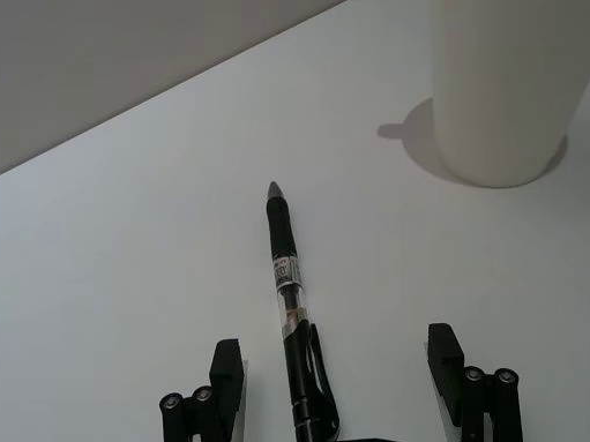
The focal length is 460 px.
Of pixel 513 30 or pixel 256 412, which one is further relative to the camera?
pixel 256 412

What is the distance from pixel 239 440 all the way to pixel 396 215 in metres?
0.133

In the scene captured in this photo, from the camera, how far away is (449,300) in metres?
0.209

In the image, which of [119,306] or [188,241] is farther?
[188,241]

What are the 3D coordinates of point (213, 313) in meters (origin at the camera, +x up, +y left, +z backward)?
(-0.044, 0.039, -0.225)

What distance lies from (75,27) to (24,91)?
53 mm

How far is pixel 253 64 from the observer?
36.5 cm

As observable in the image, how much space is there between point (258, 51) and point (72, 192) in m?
0.187

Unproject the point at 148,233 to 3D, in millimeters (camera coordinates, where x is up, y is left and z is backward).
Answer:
(-7, 82, -261)

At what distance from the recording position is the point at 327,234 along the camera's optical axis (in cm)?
24.5

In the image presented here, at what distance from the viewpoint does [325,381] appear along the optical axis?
0.621 ft

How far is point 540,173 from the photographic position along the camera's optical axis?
0.248 metres

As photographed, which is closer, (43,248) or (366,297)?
(366,297)

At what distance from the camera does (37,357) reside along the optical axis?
22.0cm

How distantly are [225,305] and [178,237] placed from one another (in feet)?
0.179

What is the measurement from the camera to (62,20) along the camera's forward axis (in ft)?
0.936

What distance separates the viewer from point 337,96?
1.073 feet

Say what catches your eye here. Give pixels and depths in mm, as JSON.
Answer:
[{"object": "black pen", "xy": [290, 308], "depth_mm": 208}]
